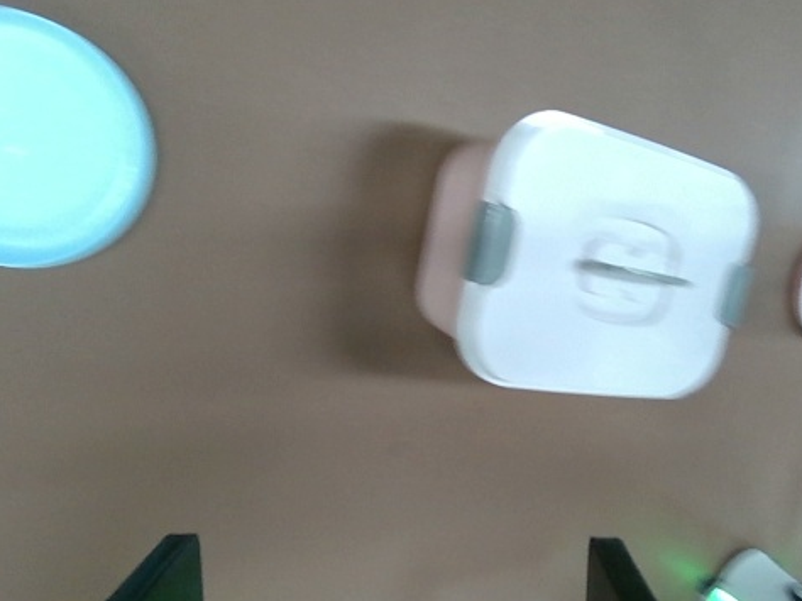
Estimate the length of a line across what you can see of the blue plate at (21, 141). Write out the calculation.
Actual span: about 18.6 cm
Opposite edges: (21, 11), (21, 266)
Span in pixels = 266 - 11 = 255 px
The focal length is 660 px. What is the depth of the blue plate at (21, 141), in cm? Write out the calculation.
Distance = focal length * actual span / span in pixels = 660 * 18.6 / 255 = 48.1 cm
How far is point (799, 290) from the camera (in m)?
0.983
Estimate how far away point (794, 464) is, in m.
1.106
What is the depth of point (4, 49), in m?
0.476
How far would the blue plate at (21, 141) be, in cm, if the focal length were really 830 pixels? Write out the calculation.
Distance = focal length * actual span / span in pixels = 830 * 18.6 / 255 = 60.5 cm
